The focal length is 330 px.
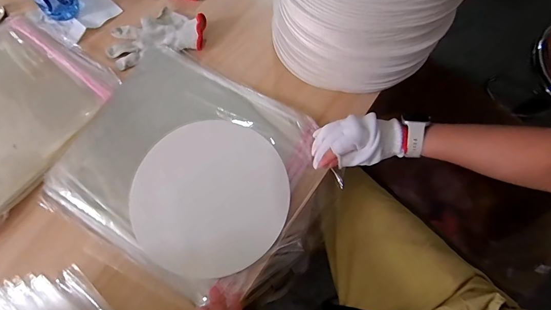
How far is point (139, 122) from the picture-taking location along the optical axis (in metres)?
0.55

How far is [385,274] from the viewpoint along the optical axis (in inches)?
20.32

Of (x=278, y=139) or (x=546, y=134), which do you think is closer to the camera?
(x=546, y=134)

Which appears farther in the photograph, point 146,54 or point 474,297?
point 146,54

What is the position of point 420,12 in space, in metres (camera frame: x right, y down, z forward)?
(0.182, -0.181, 0.416)

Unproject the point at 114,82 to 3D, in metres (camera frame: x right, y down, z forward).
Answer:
(-0.290, -0.131, 0.569)

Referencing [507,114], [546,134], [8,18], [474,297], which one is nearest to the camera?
[546,134]

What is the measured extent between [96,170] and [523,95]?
4.194 feet

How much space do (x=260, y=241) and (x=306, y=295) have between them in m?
0.77

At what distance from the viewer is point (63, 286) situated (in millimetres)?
436

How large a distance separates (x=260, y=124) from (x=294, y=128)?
5.9cm

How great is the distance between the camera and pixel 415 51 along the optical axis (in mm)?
499

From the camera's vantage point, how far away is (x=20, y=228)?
0.49 m

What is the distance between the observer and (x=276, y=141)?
54.2 centimetres

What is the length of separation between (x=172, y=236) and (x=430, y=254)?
0.39 meters

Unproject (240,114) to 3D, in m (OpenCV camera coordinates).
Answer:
(-0.060, -0.069, 0.556)

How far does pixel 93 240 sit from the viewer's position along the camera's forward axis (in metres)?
0.48

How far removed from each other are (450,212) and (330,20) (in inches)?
36.69

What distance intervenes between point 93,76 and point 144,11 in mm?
175

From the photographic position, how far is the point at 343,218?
57.5cm

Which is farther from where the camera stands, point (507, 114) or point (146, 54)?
point (507, 114)

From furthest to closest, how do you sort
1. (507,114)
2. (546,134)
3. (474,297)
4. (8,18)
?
(507,114) > (8,18) > (474,297) > (546,134)

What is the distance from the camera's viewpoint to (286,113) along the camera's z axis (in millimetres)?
546
